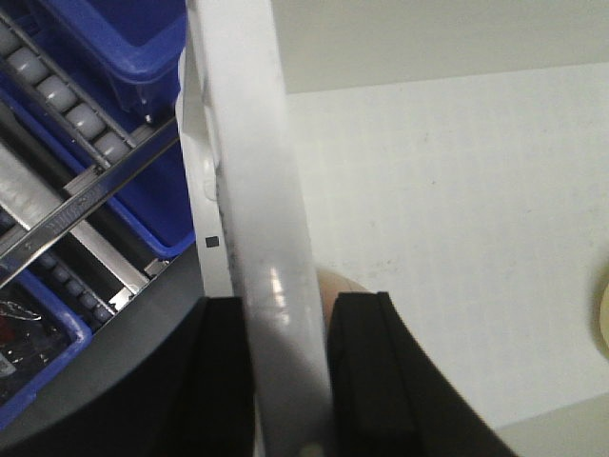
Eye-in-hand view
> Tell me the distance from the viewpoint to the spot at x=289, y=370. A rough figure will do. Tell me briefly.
9 cm or so.
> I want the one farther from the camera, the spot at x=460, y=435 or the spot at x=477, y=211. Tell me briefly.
The spot at x=477, y=211, by depth.
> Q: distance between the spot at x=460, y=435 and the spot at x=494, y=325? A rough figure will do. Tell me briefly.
Roughly 32 cm in a straight line.
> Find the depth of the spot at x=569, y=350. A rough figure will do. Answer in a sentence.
It's 36 cm away.
